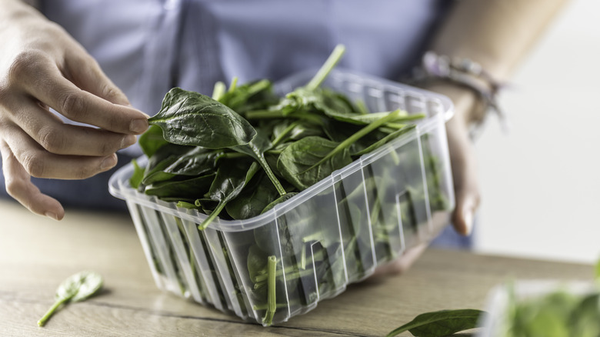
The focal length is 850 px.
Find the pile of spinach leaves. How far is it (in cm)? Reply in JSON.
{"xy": [268, 173], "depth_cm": 41.3}
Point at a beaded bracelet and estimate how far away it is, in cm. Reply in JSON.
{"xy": [464, 79], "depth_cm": 59.1}
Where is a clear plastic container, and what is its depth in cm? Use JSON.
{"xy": [310, 218], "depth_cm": 41.7}
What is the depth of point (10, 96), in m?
0.41
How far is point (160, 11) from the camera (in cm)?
55.3
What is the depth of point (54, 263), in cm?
51.6
